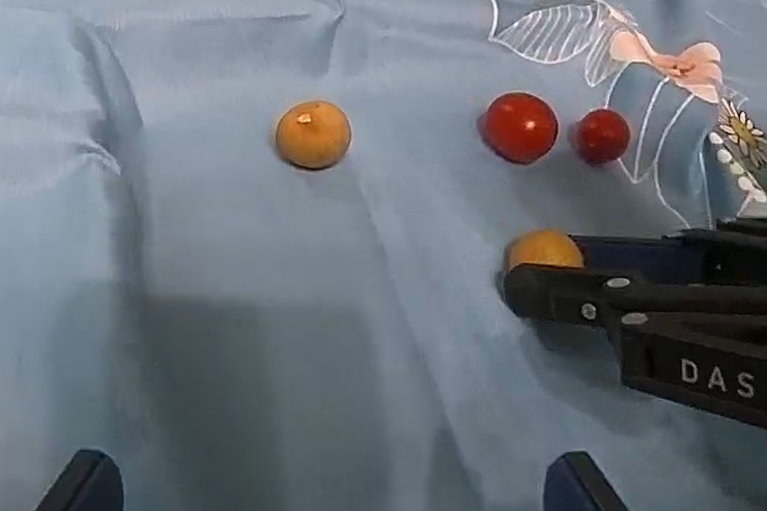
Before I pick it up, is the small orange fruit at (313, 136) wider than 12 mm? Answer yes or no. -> yes
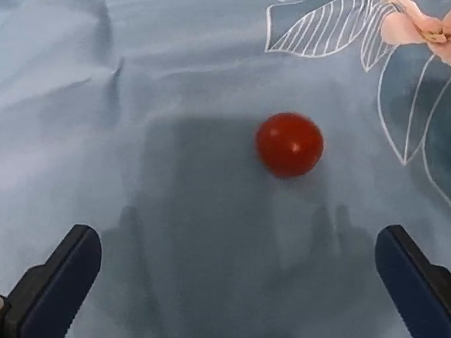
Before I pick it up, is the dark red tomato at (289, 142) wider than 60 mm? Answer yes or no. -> no
